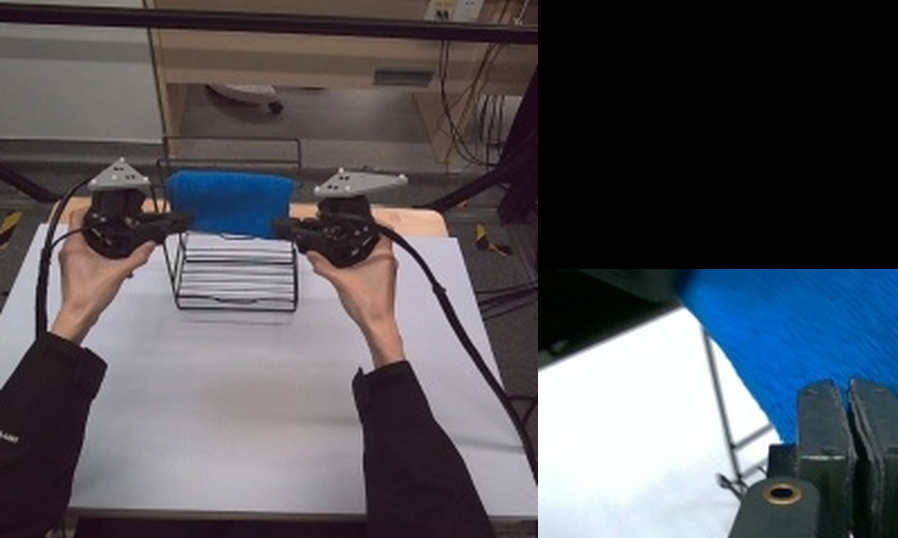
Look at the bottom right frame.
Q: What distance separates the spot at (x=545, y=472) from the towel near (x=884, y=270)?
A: 38.4 centimetres
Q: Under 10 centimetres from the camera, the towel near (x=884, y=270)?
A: No
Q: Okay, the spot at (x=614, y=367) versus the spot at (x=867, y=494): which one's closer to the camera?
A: The spot at (x=867, y=494)
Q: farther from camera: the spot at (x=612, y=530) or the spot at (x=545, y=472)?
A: The spot at (x=545, y=472)
